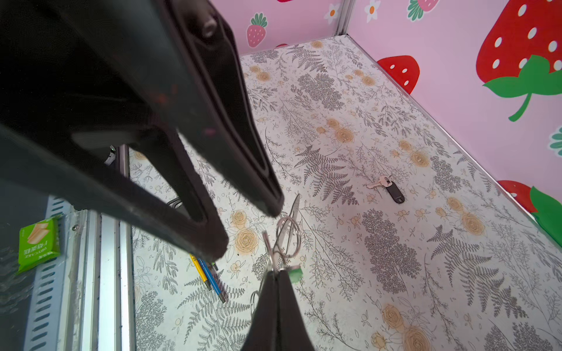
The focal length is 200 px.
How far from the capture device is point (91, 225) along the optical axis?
1.142ft

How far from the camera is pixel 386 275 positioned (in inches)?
12.86

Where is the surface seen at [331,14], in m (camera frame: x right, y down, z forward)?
(0.190, -0.518, 0.693)

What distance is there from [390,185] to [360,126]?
0.16m

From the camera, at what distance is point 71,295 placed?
0.971 feet

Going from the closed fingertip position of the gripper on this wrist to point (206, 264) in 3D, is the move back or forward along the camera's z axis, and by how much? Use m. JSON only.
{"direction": "forward", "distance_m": 0.228}

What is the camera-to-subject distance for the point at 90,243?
33.4cm

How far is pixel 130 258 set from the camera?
0.33m

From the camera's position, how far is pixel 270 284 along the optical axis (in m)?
0.08

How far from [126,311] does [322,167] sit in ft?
1.32

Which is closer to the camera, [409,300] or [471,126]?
[409,300]

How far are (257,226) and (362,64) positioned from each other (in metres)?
0.57

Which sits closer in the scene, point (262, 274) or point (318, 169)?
point (262, 274)

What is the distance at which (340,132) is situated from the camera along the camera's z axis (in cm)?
47.9

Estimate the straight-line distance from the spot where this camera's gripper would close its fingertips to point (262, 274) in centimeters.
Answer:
25.2

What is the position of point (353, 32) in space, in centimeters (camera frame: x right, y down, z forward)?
(27.1, -46.3, 70.0)

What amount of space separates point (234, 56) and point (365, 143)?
442 mm

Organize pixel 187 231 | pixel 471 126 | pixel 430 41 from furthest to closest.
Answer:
1. pixel 430 41
2. pixel 471 126
3. pixel 187 231

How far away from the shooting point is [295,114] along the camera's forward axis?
1.637ft

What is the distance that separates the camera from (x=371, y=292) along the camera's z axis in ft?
1.03

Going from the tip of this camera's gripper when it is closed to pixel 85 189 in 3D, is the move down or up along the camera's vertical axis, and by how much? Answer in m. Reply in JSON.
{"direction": "up", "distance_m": 0.045}

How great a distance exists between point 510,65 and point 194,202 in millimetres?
603

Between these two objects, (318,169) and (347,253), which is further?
(318,169)

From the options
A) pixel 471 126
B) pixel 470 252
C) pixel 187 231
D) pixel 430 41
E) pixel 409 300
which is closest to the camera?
pixel 187 231

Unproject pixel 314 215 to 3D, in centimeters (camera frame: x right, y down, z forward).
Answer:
(6.9, 7.9, 37.2)

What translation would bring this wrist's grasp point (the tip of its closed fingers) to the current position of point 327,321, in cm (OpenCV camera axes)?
(7.6, 16.1, 19.9)

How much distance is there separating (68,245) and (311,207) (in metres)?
0.42
